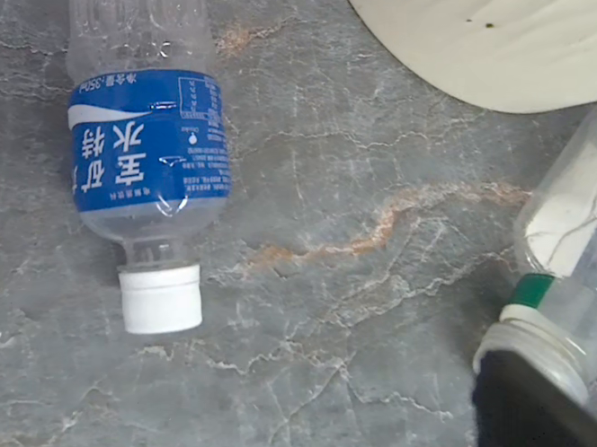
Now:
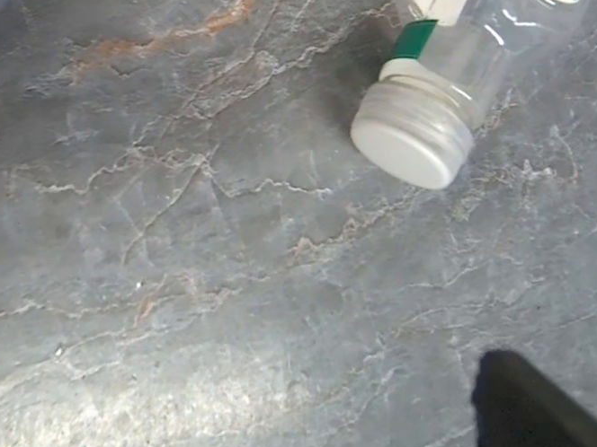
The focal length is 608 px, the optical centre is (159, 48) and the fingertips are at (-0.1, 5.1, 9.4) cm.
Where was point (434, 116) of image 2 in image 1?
[551, 364]
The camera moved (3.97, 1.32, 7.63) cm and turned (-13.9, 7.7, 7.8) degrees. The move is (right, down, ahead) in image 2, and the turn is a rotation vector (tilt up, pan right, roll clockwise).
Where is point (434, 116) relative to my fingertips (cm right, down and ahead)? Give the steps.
Match in image 1: (551, 364)
Lens distortion: small, but non-square pixels can throw off triangulation
Depth by eye ≈ 21.6 cm
Right of the camera = (x - centre x) * depth / focal length = (434 - 159) * 21.6 / 608 = 9.8 cm
Down from the camera = (y - centre y) * depth / focal length = (116 - 48) * 21.6 / 608 = 2.4 cm
From the fingertips = (right, down, depth) - fingertips = (9.8, 2.4, 21.6) - (-0.1, 5.1, 9.4) = (9.9, -2.7, 12.2) cm
Would closing now pinch that exact spot? no
